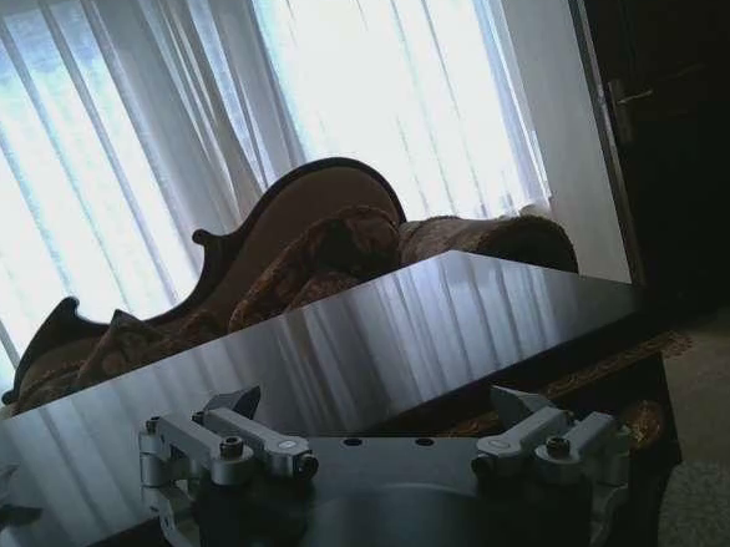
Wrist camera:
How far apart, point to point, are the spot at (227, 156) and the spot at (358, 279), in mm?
I'd say 1181mm.
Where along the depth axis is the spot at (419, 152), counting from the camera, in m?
Somewhere near 2.653m.
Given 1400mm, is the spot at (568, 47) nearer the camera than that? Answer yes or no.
no
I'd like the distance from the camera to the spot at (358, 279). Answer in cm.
I'd say 165.4cm.
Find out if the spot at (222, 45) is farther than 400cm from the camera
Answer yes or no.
no
